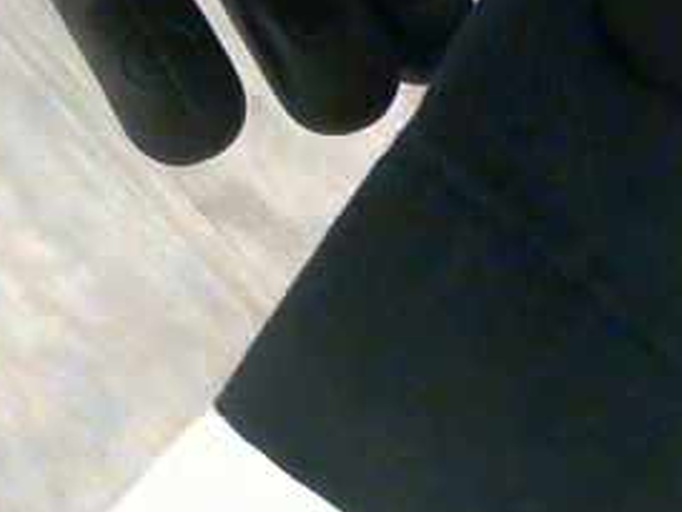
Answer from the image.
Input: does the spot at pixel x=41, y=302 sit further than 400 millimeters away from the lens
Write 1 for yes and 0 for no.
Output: 1
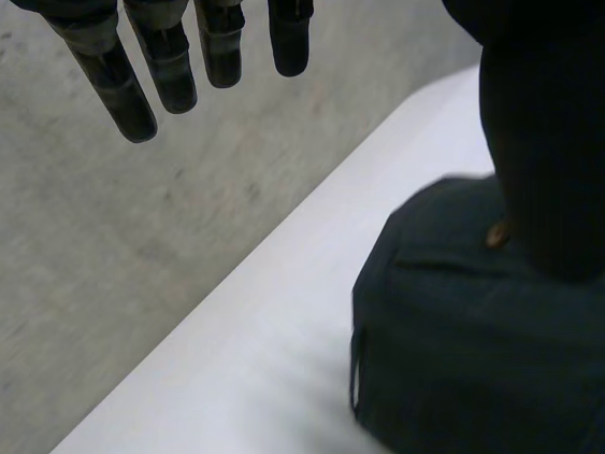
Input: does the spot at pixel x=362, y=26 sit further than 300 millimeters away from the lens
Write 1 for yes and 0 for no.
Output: 1
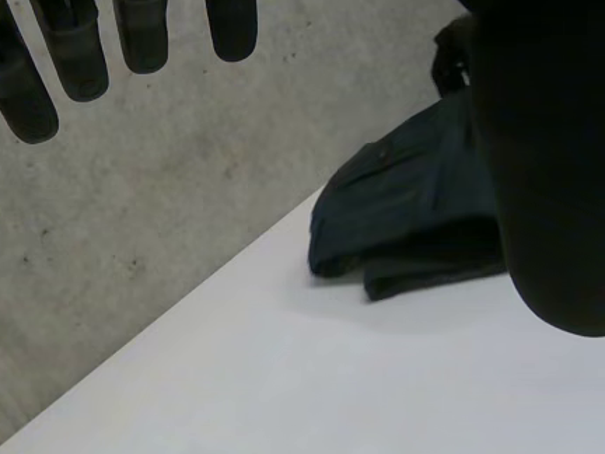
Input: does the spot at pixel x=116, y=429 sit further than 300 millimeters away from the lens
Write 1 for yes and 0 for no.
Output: 1
